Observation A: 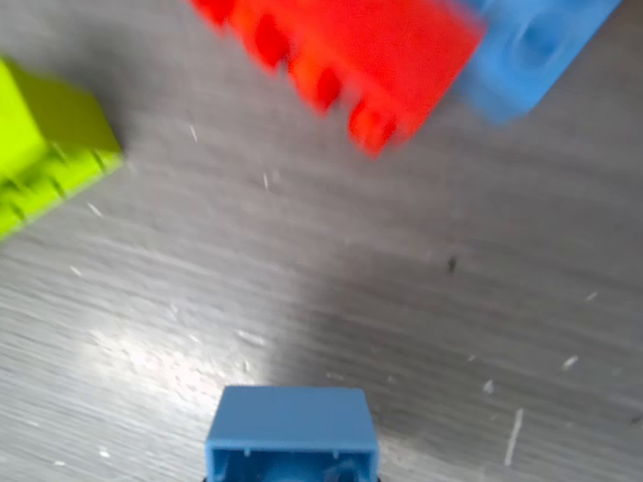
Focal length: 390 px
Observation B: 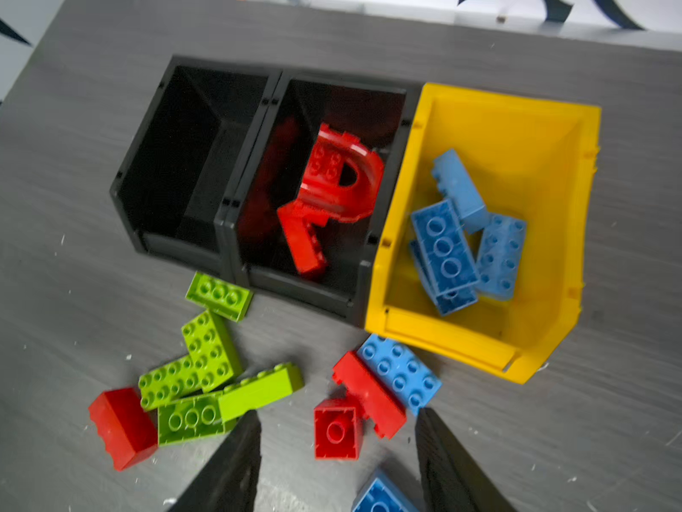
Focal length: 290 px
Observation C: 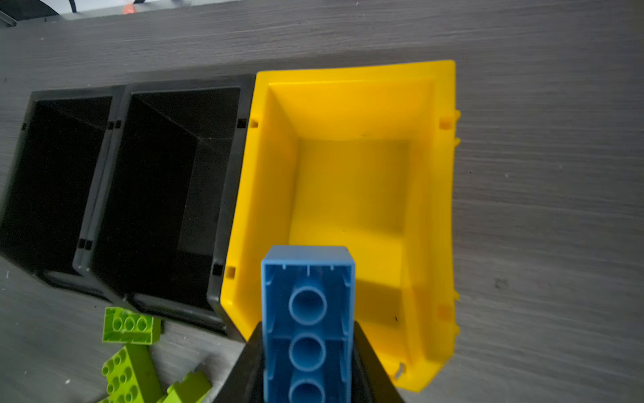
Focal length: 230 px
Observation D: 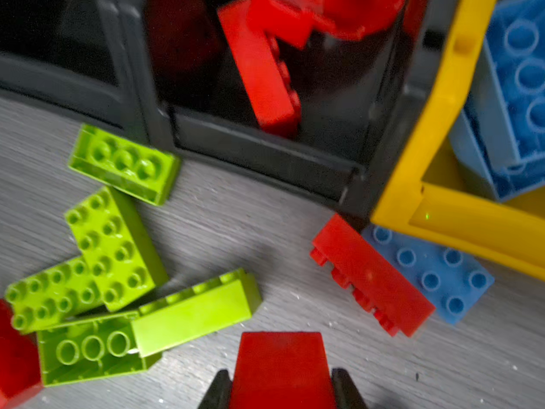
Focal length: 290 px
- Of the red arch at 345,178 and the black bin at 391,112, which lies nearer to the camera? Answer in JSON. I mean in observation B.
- {"estimate": "black bin"}
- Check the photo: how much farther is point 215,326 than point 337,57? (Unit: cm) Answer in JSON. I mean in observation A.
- {"estimate_cm": 3.8}
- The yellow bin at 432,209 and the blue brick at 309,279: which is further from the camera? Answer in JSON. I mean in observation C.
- {"estimate": "yellow bin"}
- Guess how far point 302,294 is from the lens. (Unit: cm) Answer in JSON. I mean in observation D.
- {"estimate_cm": 17.3}
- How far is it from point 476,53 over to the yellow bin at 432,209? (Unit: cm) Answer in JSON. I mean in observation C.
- {"estimate_cm": 17.8}
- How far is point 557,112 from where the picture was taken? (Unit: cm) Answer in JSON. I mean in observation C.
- {"estimate_cm": 17.6}
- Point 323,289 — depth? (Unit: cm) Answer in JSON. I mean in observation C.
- {"estimate_cm": 7.5}
